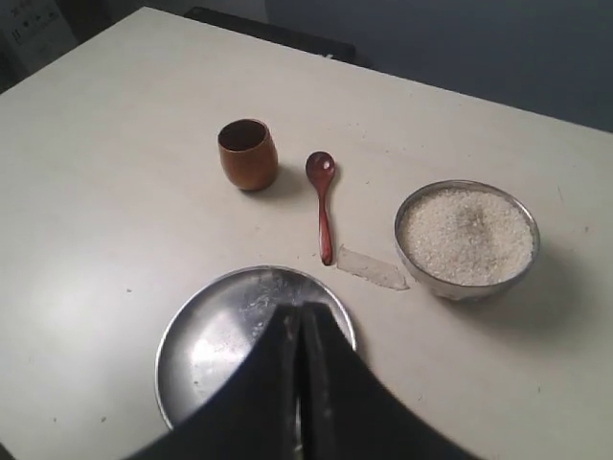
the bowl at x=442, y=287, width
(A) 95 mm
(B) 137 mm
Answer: B
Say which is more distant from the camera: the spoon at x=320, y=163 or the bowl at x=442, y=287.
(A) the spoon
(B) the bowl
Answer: A
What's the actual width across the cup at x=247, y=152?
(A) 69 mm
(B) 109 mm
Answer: A
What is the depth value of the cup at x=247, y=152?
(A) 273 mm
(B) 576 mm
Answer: B
